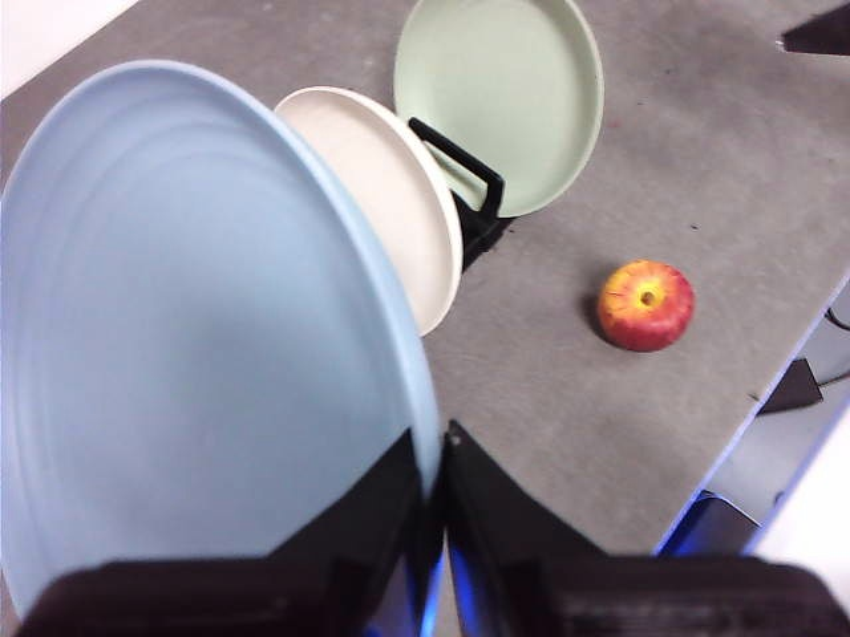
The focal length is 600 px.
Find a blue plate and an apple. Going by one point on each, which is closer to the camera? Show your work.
Blue plate: pixel (214, 358), depth ≈ 17.4 cm
Apple: pixel (644, 308), depth ≈ 48.5 cm
Depths: 17.4 < 48.5
Answer: blue plate
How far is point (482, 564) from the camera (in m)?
0.083
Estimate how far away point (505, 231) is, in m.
0.562
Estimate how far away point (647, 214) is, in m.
0.560
